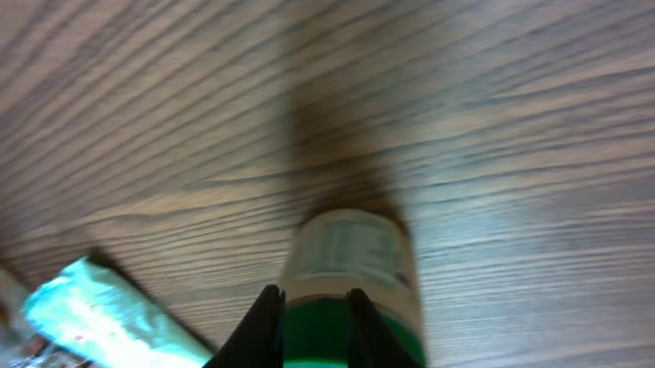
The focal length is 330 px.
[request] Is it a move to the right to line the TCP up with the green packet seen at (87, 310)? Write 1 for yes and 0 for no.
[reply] 0
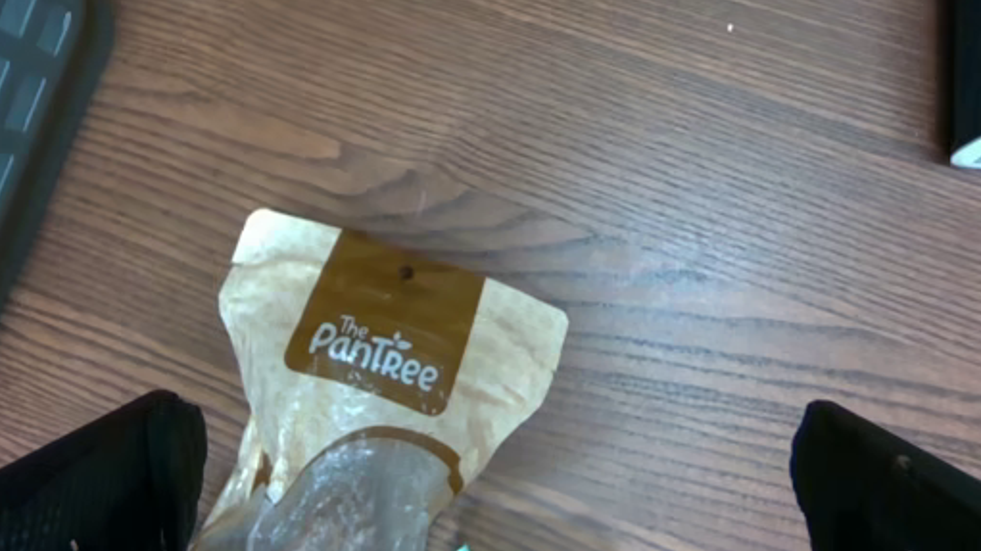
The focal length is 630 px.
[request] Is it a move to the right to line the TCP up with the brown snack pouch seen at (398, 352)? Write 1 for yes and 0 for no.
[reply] 0
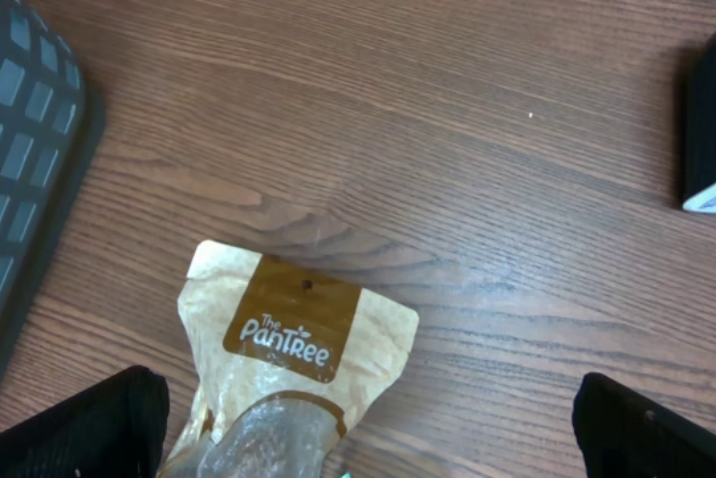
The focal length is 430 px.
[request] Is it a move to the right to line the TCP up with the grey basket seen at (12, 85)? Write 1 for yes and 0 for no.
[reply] 0
